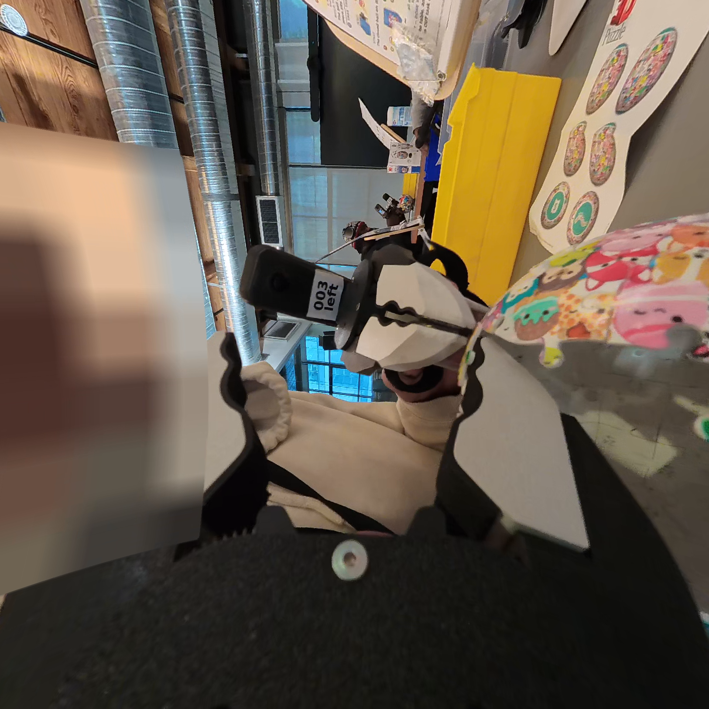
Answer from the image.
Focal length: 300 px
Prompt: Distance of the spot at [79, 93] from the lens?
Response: 2.361 metres.

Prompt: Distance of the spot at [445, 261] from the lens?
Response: 0.195 metres.

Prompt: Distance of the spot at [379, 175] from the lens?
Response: 4.681 metres.

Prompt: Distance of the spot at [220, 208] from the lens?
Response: 3.198 metres.

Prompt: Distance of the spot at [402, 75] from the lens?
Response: 0.421 metres.

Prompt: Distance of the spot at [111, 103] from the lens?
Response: 2.194 metres.

